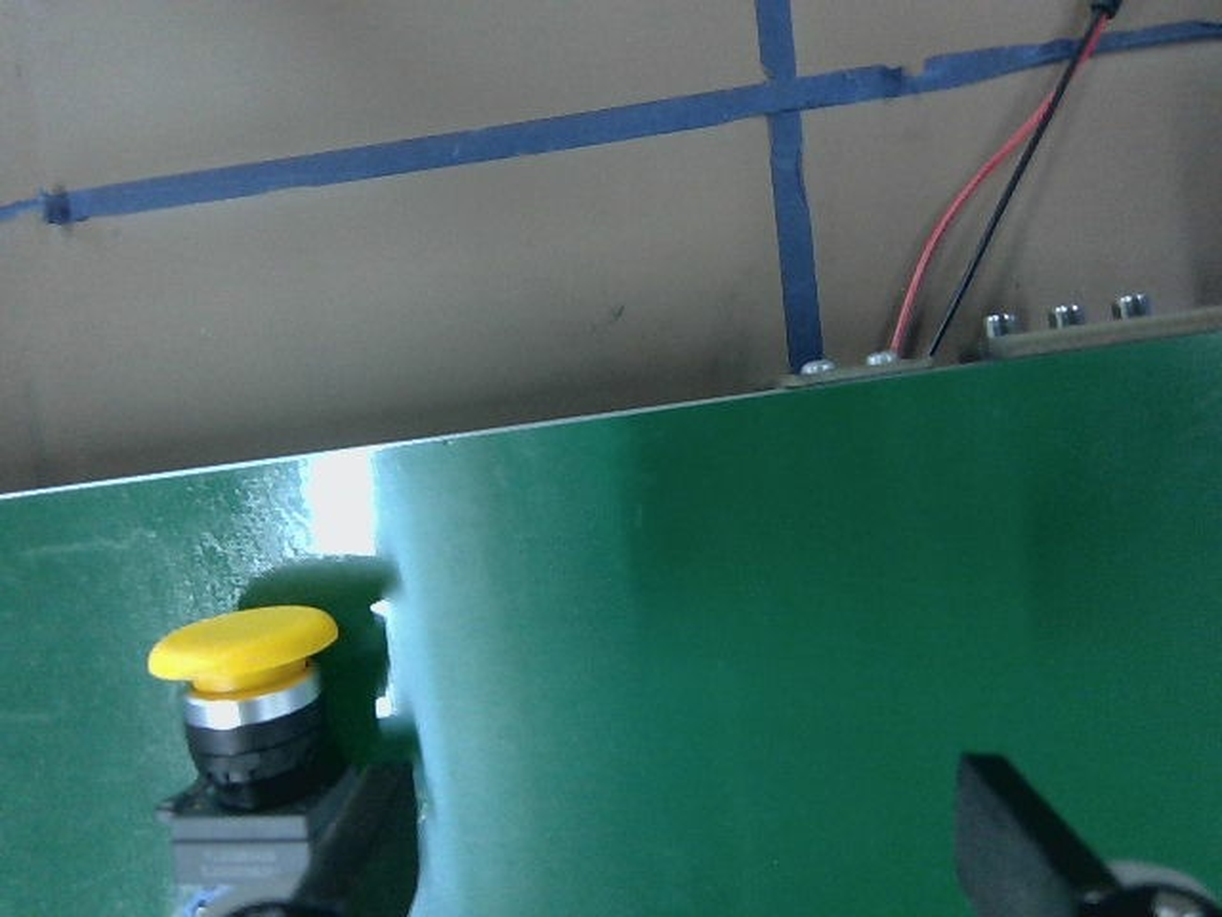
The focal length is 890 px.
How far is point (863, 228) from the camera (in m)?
0.266
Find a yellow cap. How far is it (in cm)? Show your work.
Pixel: (252, 650)
Endpoints: (237, 612), (249, 694)
Apparent span = √((249 − 237)² + (694 − 612)²) = 83 px
Actual span ≈ 2.0 cm
Distance = focal length × actual span ÷ apparent span = 890 × 2.0 ÷ 83 = 21.4 cm
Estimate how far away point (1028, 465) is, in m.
0.196
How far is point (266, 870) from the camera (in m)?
0.211
